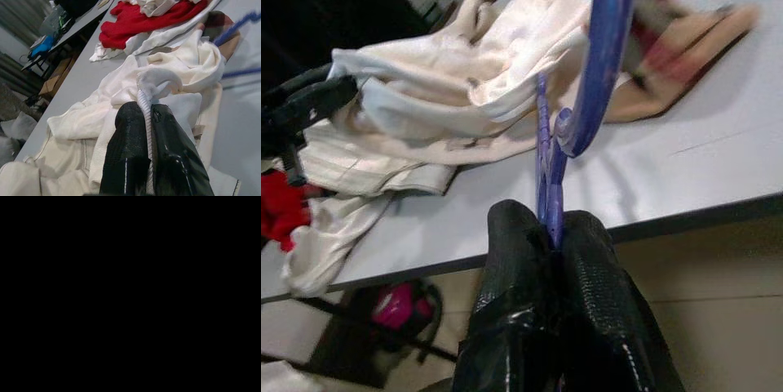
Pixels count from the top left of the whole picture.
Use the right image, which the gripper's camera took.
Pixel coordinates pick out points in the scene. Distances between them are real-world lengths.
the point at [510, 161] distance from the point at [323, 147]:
32.9 centimetres
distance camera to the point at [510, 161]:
29.2 centimetres
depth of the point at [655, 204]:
18.0 centimetres
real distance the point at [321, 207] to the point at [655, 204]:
43.3 centimetres
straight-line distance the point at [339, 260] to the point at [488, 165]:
23.2 centimetres
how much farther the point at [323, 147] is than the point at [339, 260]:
7.3 centimetres
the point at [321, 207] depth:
44.2 centimetres
